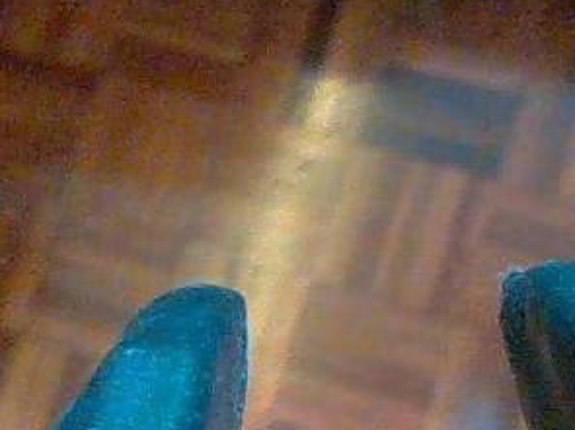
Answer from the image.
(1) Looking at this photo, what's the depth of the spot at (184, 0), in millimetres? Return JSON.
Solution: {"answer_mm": 791}
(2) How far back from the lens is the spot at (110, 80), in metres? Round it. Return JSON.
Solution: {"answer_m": 0.80}
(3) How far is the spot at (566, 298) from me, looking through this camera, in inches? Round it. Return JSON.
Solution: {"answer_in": 3}
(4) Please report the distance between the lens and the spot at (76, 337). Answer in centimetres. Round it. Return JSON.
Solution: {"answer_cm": 74}
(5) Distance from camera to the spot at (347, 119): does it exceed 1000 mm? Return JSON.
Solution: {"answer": false}
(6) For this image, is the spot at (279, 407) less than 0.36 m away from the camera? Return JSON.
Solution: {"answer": false}
